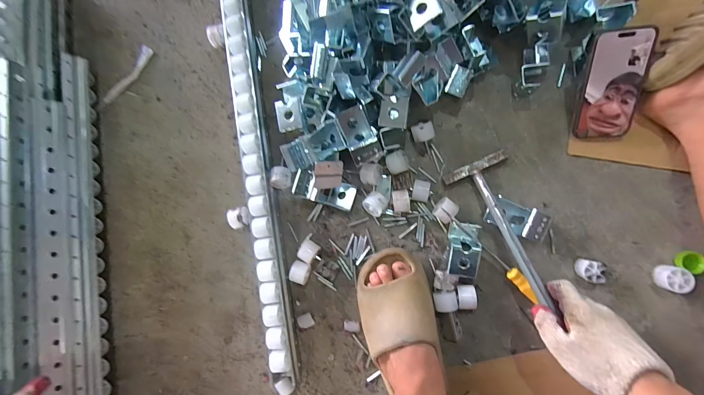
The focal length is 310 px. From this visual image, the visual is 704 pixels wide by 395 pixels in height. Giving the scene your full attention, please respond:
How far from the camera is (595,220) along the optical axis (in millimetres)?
474

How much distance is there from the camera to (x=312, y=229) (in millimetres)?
537

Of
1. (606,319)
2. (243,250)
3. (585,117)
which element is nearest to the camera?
(606,319)

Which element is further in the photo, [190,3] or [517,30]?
[190,3]

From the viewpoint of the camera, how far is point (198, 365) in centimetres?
55.7

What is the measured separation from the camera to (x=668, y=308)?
452 mm

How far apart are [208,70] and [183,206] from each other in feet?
0.86

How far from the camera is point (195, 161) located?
22.47 inches

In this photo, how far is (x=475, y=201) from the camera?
0.50 m

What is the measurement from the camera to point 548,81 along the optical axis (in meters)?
0.50

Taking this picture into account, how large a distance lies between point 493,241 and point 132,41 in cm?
76.1

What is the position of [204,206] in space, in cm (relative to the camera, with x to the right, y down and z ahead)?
(-27.0, 1.7, 56.6)

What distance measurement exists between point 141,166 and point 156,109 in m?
0.11

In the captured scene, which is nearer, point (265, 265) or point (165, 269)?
point (265, 265)

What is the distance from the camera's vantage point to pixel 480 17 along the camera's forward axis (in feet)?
1.64

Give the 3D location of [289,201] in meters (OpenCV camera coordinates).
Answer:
(-0.112, 0.007, 0.551)

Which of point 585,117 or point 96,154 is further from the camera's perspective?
point 96,154

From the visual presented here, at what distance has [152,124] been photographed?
0.59 metres

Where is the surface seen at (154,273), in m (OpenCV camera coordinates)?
(-0.371, 0.144, 0.583)

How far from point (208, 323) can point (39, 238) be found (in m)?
0.31

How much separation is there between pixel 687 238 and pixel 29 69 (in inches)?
42.79

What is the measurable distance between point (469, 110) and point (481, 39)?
0.12 m

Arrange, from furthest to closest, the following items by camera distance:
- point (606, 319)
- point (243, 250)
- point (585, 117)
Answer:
1. point (243, 250)
2. point (585, 117)
3. point (606, 319)
